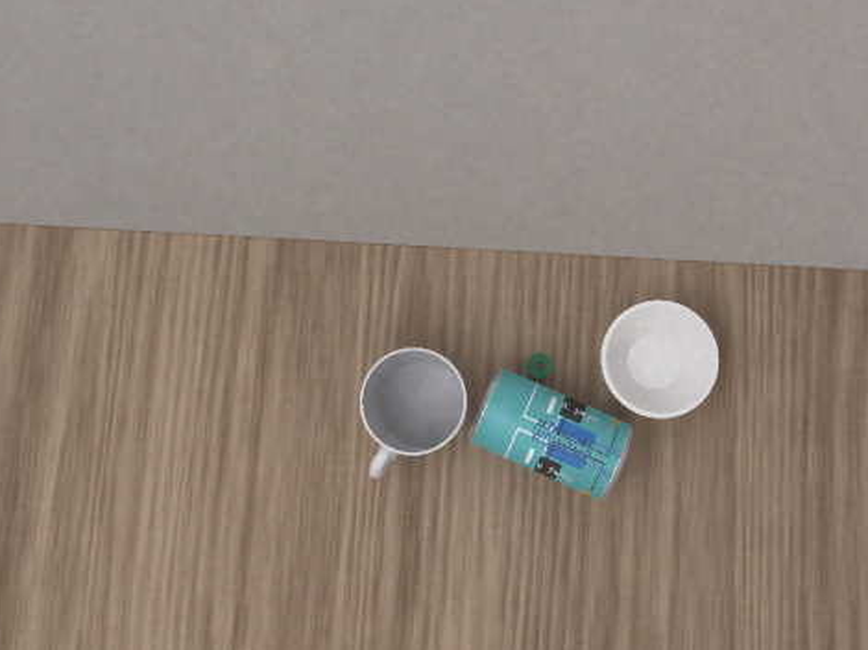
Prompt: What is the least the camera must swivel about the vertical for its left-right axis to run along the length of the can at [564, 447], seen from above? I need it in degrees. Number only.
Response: 24

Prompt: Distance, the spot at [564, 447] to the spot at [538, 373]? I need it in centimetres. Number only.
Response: 8

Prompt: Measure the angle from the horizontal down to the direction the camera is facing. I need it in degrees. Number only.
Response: 83

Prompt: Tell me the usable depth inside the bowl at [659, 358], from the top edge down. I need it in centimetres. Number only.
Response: 3

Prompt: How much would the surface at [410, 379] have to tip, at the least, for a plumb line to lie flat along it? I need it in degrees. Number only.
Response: 90

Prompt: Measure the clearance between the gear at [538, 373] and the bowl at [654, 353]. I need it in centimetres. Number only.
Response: 5

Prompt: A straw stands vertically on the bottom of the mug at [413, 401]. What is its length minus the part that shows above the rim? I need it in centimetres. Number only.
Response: 10

